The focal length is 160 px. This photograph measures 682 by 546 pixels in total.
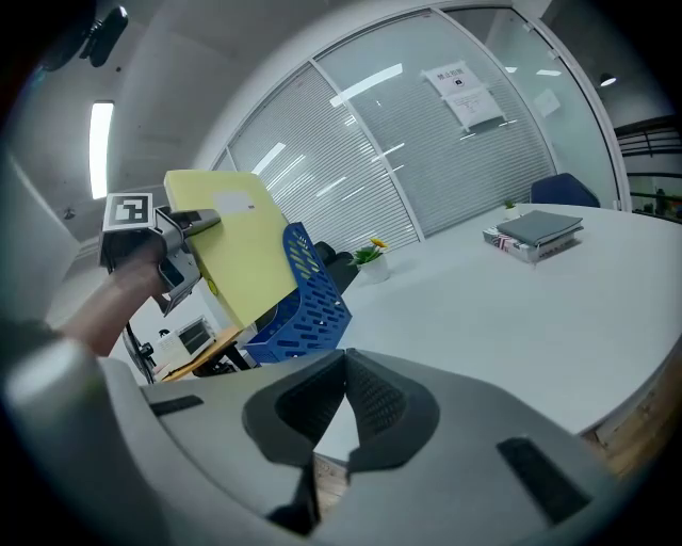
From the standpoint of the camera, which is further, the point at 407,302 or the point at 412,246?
the point at 412,246

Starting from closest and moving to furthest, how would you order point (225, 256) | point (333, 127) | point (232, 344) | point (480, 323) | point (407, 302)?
1. point (480, 323)
2. point (225, 256)
3. point (407, 302)
4. point (333, 127)
5. point (232, 344)

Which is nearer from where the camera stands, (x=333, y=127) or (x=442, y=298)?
(x=442, y=298)

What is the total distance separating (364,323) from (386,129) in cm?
105.7

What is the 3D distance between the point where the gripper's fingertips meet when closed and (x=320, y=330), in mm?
239

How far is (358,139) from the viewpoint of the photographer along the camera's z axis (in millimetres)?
826

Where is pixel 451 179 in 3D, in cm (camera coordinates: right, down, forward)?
(59.7, -52.1, 74.4)

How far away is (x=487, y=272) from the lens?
0.984ft

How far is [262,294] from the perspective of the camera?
26.1 cm

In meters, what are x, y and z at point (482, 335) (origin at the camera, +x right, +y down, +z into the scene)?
(0.197, 0.092, 0.183)

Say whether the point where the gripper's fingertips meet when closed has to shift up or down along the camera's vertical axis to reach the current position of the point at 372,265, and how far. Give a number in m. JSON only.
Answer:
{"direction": "up", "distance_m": 0.078}

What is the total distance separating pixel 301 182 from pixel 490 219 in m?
1.168

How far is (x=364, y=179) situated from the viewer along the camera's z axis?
2.963 feet

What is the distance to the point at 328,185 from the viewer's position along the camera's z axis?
0.984 m

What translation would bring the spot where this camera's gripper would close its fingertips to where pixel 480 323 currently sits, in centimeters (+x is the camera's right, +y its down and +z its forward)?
(21.7, 2.8, 9.6)

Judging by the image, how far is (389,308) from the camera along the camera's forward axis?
0.398 meters

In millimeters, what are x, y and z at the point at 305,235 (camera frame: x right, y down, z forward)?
(-105, -95, 406)

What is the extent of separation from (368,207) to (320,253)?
0.418 metres

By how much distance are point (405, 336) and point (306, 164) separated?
117.6 centimetres

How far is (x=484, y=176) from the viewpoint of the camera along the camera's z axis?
666mm

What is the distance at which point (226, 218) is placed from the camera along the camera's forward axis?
0.251 meters

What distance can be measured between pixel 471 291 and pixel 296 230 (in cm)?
41.6

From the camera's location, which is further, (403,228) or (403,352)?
(403,228)

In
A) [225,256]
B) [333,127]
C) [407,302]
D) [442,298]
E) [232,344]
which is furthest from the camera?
[232,344]

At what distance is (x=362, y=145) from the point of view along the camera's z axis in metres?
0.833

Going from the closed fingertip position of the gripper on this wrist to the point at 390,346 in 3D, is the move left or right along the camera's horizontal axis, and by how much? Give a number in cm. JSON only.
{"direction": "right", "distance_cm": 8.8}

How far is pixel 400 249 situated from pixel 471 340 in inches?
32.60
